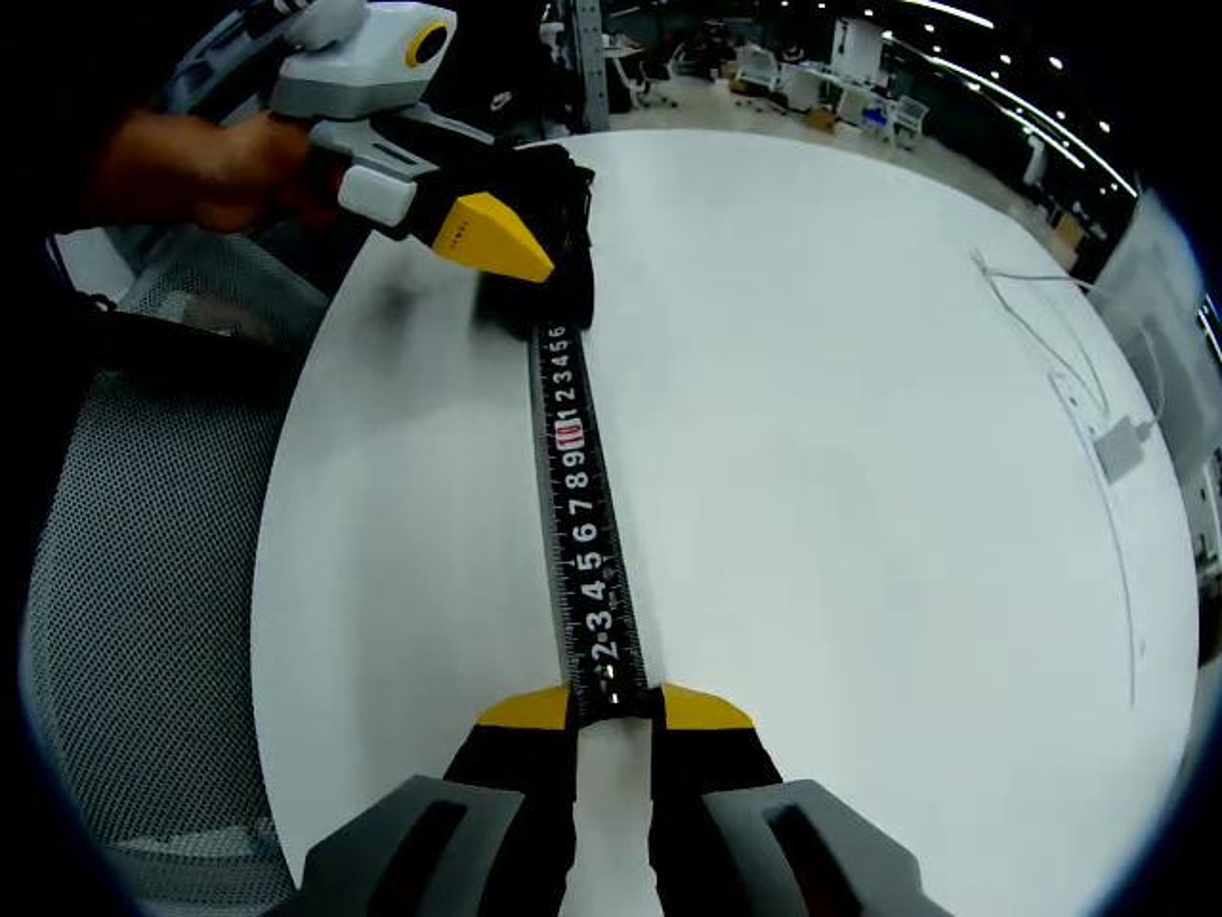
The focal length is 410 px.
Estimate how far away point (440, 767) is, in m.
0.115
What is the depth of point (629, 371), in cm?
18.1
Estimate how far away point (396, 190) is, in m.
0.108
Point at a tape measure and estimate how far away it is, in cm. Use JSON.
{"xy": [592, 600], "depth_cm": 11.6}
